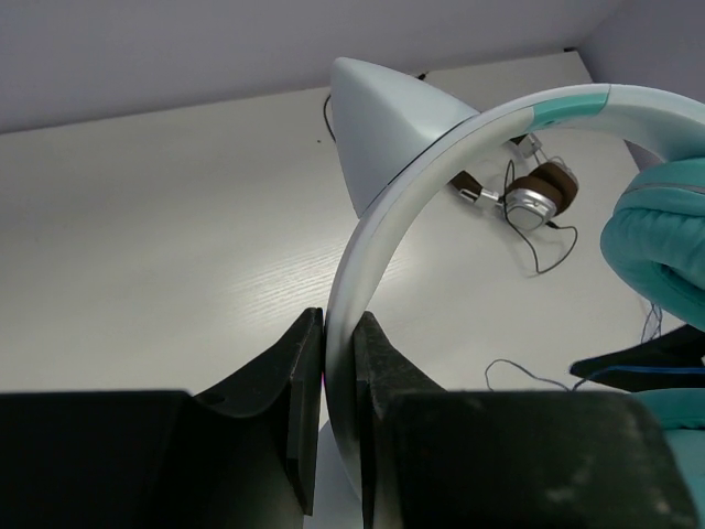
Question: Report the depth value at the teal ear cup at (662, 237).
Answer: Around 13.2 cm.

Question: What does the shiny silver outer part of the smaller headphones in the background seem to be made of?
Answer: metal or metallic plastic

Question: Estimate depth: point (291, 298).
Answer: Around 51.8 cm.

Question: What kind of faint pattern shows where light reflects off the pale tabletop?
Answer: wood grain

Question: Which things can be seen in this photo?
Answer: Two pairs of headphones, some thin cables, a pale tabletop, a plain wall and black gripper fingers are in view.

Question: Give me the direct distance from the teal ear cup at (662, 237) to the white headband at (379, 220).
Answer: Around 8.9 cm.

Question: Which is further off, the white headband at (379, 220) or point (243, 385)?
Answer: The white headband at (379, 220).

